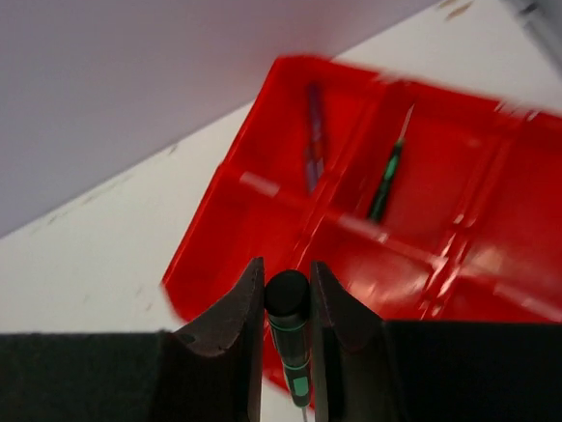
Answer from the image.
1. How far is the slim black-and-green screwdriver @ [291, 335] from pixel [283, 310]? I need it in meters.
Estimated: 0.015 meters.
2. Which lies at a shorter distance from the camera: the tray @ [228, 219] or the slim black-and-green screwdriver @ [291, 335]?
Pretty sure it's the slim black-and-green screwdriver.
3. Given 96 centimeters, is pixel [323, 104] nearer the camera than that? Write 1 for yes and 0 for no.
1
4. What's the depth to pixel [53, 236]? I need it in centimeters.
Its depth is about 58.0 centimeters.
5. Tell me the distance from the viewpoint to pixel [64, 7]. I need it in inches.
13.6 inches from the camera.
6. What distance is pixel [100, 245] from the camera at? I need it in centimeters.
About 54.0 centimeters from the camera.
